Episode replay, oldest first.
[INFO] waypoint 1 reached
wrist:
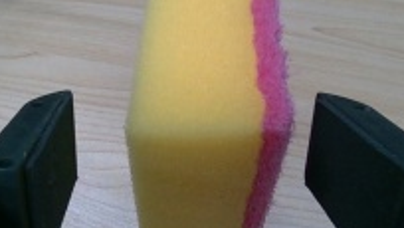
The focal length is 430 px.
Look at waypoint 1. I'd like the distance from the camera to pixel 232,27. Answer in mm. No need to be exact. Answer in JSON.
{"result_mm": 102}
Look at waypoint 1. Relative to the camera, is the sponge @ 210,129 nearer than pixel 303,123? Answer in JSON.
{"result": true}
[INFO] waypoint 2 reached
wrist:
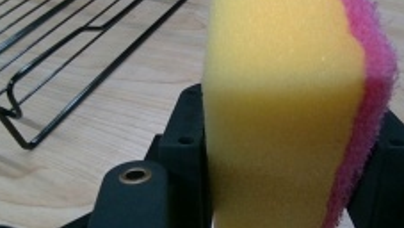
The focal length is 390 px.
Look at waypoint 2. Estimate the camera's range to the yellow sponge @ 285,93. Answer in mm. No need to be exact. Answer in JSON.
{"result_mm": 58}
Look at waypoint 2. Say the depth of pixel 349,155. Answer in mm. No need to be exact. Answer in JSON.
{"result_mm": 66}
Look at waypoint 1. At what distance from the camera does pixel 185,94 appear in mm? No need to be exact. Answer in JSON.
{"result_mm": 88}
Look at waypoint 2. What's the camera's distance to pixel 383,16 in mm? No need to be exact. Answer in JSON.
{"result_mm": 296}
